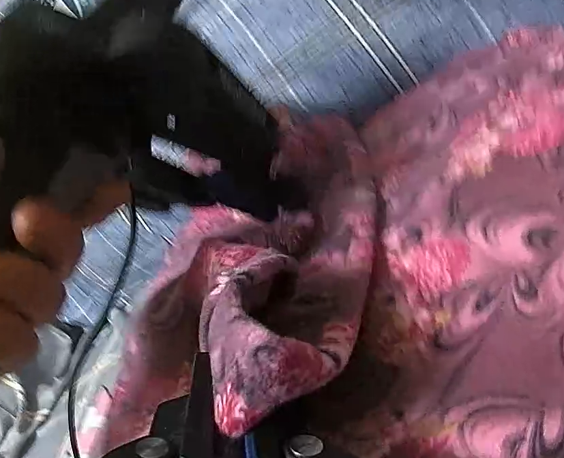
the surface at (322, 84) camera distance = 304 mm
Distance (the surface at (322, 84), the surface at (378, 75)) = 43 mm
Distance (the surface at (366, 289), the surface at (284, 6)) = 241 mm
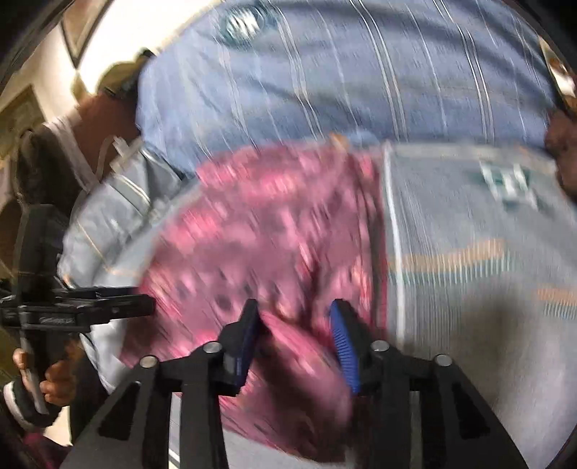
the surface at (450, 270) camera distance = 102 mm
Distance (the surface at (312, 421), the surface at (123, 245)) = 512 mm
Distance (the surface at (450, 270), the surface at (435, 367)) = 67 mm
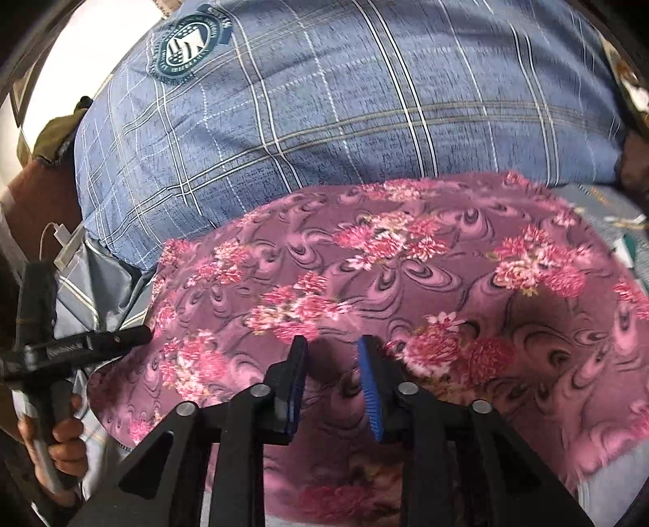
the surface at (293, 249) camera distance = 179 mm
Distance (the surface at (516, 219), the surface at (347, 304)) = 121 mm
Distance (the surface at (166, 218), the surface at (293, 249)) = 273 mm
